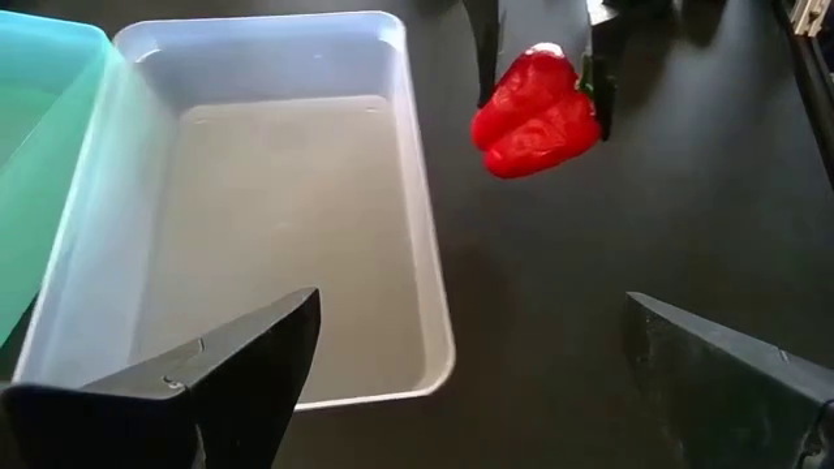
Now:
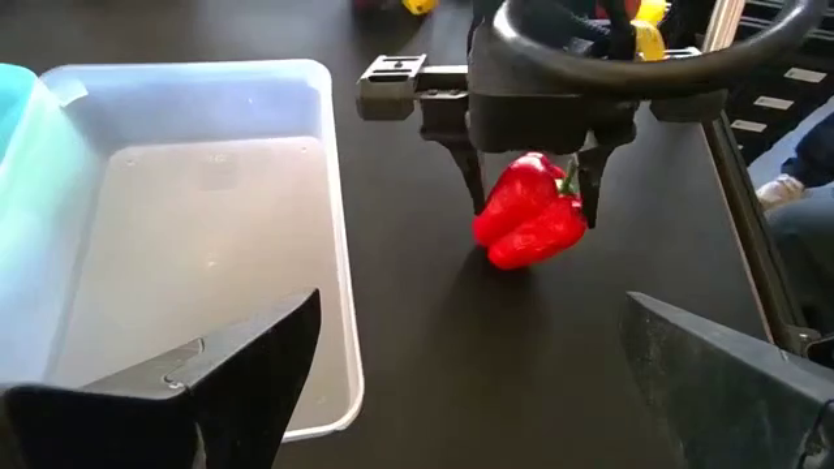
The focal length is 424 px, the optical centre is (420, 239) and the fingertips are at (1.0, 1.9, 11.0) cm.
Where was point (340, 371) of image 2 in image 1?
[421, 337]
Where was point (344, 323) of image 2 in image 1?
[420, 287]
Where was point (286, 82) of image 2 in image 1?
[356, 37]
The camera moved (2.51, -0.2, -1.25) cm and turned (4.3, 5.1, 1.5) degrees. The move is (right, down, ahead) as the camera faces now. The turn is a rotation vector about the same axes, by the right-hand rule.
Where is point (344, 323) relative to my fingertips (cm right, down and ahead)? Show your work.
Same point in image 1: (420, 287)
Lens distortion: small
Without the rotation = (420, 287) rotated by (-4.3, -5.1, -1.5) degrees = (384, 320)
Shift in x = 384 - 344 = 40 px
Pixels from centre = 384 - 420 = -36 px
Depth = (focal length * move right - pixels from centre * move ahead) / shift = (424 * 2.51 - (-36) * (-1.25)) / 40 = (1064.24 - 45) / 40 = 1019.24 / 40 = 25.5 cm
Right of the camera = (x - centre x) * depth / focal length = (344 - 420) * 25.5 / 424 = -4.6 cm
Down from the camera = (y - centre y) * depth / focal length = (323 - 239) * 25.5 / 424 = 5.1 cm
Offset = (right, down, depth) - fingertips = (-4.6, 5.1, 25.5) - (1.0, 1.9, 11.0) = (-5.6, 3.2, 14.5) cm
Between the fingers? no
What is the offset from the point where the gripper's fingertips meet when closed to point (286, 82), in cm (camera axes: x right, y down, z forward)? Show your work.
Same point in image 1: (356, 37)
Lens distortion: small
Without the rotation = (356, 37) rotated by (-4.3, -5.1, -1.5) degrees = (315, 74)
Shift in x = 315 - 286 = 29 px
Pixels from centre = 315 - 420 = -105 px
Depth = (focal length * move right - pixels from centre * move ahead) / shift = (424 * 2.51 - (-105) * (-1.25)) / 29 = (1064.24 - 131.25) / 29 = 932.99 / 29 = 32.2 cm
Right of the camera ~ -10.4 cm
Down from the camera ~ -12.1 cm
Offset = (right, down, depth) - fingertips = (-10.4, -12.1, 32.2) - (1.0, 1.9, 11.0) = (-11.4, -14.0, 21.2) cm
Between the fingers? no
